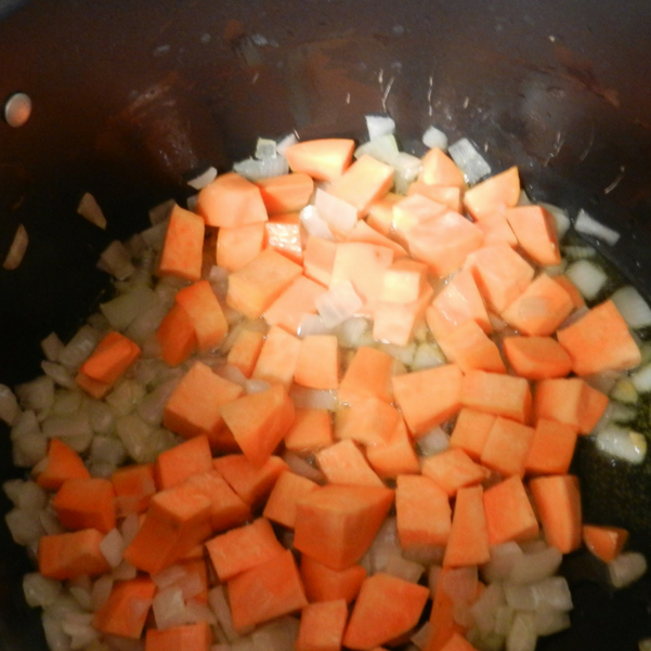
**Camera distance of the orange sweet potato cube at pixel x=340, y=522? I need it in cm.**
19.1 cm.

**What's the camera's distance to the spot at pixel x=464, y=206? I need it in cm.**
23.8 cm.

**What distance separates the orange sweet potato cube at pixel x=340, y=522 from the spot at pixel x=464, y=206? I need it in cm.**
9.3 cm.

